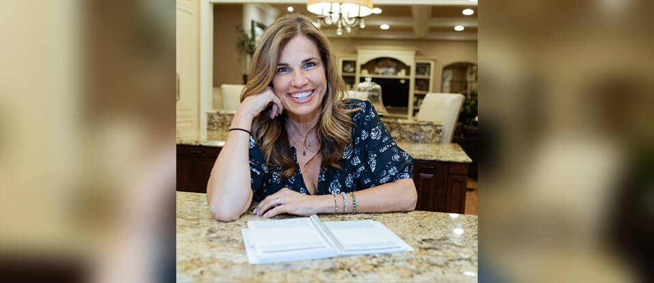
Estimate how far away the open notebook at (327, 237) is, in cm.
74.9
